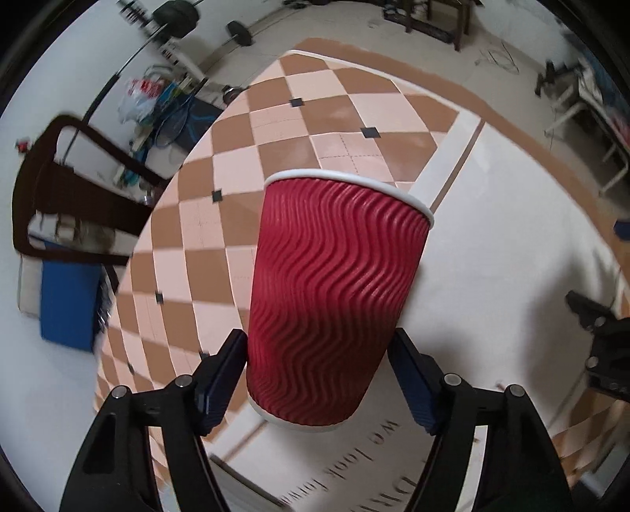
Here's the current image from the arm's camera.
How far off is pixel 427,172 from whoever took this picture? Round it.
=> Maybe 6 in.
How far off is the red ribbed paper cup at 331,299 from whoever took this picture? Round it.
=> Maybe 3 in.
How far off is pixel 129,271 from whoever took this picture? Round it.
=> Maybe 9 in.
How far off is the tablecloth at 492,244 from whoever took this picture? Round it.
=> Maybe 6 in.
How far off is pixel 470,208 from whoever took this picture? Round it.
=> Maybe 6 in.
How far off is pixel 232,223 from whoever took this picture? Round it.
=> Maybe 8 in.
